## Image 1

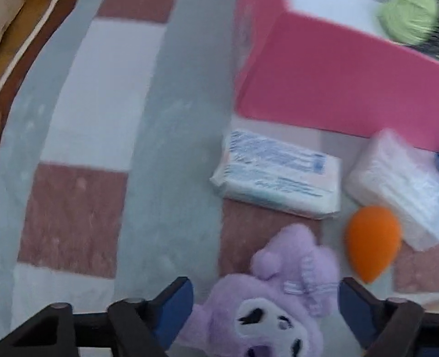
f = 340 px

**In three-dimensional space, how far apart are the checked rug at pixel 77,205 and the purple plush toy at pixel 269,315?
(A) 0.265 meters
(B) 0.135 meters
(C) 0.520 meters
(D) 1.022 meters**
B

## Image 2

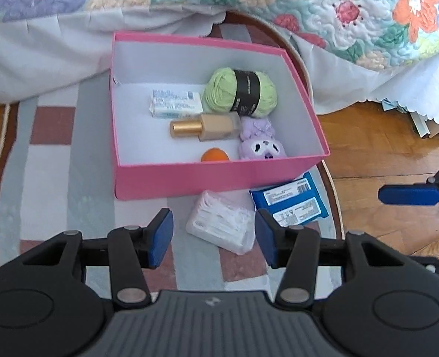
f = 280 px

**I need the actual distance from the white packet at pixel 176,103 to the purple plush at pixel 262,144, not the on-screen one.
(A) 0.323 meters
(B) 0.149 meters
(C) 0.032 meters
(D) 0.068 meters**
B

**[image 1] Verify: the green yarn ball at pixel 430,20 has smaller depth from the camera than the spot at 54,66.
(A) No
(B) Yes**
A

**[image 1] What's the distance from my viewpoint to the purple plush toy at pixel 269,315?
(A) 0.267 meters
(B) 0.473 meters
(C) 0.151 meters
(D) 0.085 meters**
C

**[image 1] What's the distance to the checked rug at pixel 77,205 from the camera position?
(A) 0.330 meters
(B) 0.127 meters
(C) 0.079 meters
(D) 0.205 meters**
D

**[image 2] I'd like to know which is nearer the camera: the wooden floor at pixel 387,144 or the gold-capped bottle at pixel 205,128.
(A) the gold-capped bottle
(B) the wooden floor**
A

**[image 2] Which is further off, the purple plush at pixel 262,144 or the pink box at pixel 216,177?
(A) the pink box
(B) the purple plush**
B

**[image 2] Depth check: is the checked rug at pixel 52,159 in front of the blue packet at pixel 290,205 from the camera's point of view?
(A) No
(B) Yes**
B

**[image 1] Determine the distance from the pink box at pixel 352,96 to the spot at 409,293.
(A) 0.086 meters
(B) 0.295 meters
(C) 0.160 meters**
C

